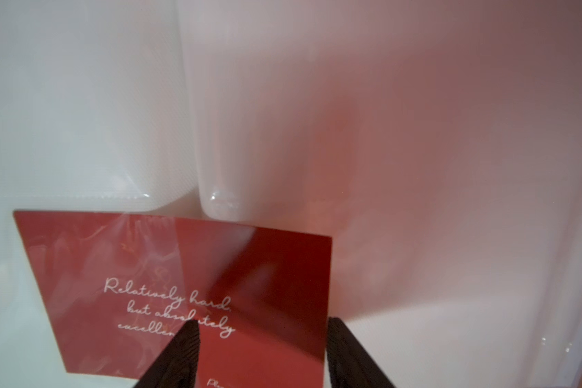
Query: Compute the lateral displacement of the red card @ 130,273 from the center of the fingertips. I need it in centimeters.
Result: left: 6.4 cm
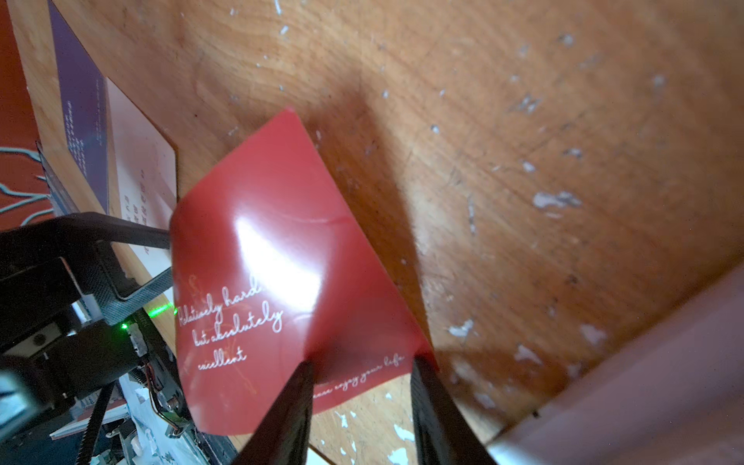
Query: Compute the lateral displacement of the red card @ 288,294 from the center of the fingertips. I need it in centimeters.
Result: left: 3.0 cm
